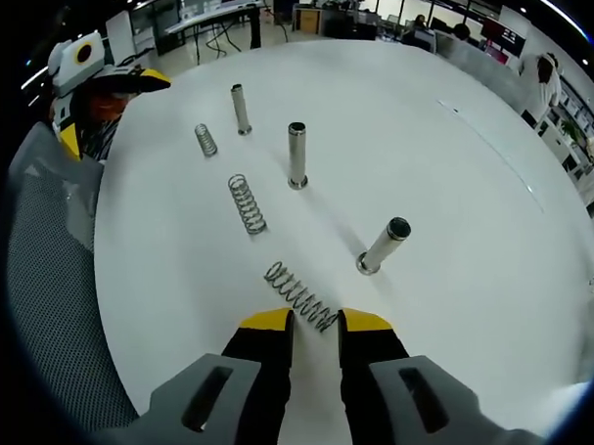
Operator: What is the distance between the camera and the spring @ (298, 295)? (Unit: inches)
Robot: 5.1 in
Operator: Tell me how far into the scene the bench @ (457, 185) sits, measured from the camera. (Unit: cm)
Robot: 17.3 cm
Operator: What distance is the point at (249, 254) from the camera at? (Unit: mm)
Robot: 145 mm
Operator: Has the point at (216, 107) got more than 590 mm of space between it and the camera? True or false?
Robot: false
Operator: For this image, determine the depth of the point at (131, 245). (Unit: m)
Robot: 0.150 m
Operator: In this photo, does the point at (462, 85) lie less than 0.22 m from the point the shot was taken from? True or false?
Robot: false
